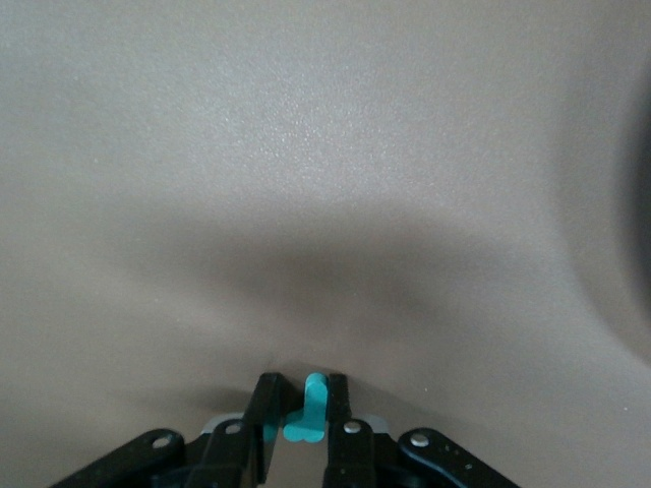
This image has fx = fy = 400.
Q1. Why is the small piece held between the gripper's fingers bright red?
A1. The piece between the fingers isn't red; it is teal.

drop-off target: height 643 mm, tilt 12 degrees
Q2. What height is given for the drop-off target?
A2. The drop-off target's height is 643 mm.

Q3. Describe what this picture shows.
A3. A black gripper holds a small teal piece between its fingers, in front of a smooth, plain greyish surface with soft shadows and a dark area at the right edge.

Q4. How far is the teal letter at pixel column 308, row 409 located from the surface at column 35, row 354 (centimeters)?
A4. roughly 11.1 centimetres

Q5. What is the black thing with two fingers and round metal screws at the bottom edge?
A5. A robot gripper

